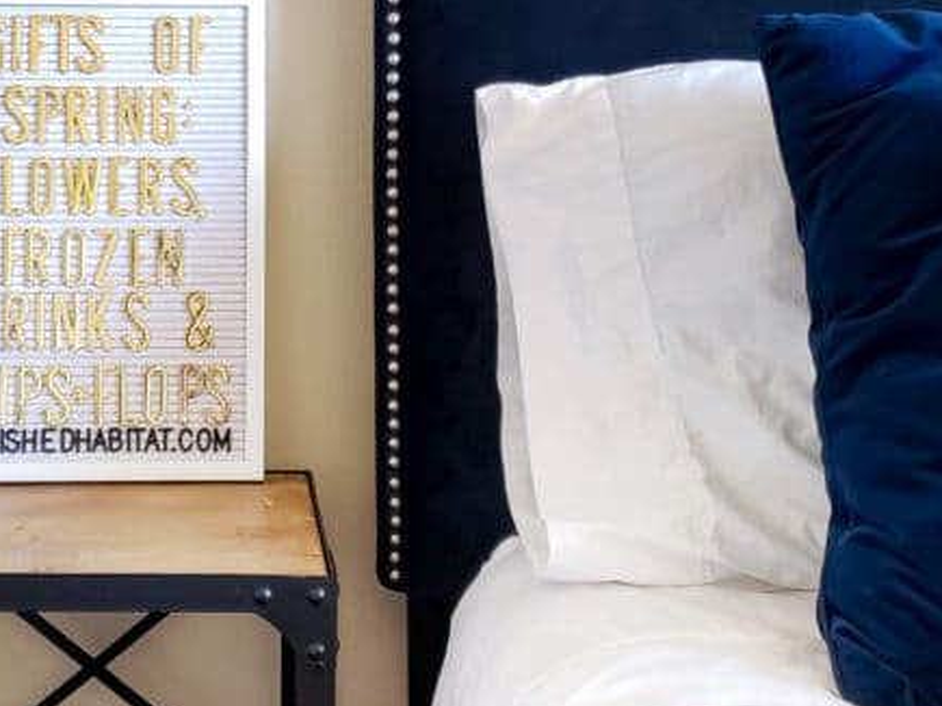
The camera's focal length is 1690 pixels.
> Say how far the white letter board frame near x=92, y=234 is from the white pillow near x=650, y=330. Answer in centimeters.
49.9
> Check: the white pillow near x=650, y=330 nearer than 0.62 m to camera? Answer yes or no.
no
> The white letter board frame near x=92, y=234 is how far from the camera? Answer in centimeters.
147.5
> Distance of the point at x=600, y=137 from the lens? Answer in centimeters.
127.1
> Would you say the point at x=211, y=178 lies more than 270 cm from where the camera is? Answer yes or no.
no
